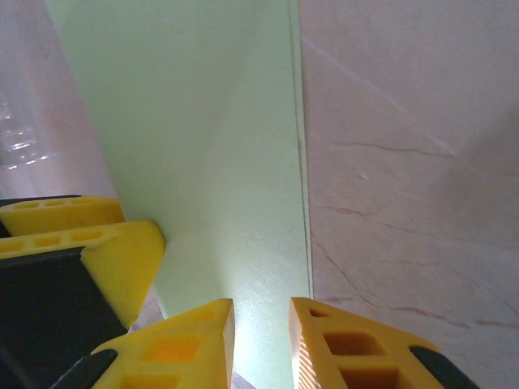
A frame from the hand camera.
How far are you from the pale-green paper sheet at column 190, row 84? Measure from the fingertips. [cm]
Answer:
7.1 cm.
